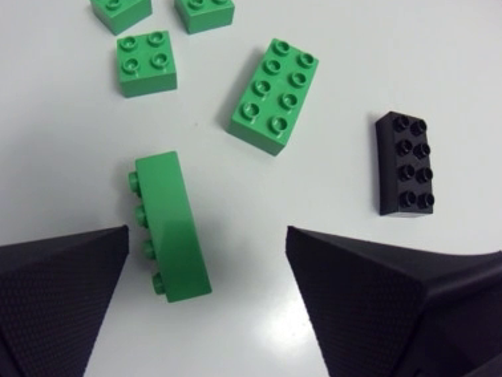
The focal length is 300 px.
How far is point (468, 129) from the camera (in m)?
0.189
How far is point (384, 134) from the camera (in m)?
0.168
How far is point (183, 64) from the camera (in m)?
0.181
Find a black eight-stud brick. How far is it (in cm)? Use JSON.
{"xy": [408, 163], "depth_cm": 15.0}
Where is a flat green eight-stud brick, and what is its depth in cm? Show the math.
Location: (272, 96)
Opposite edges: (249, 83), (301, 109)
Size in the image = √((301 - 249)² + (109 - 83)²) = 58 px
Actual size ≈ 3.1 cm
Distance = focal length × actual size / size in the image = 300 × 3.1 / 58 = 16.0 cm
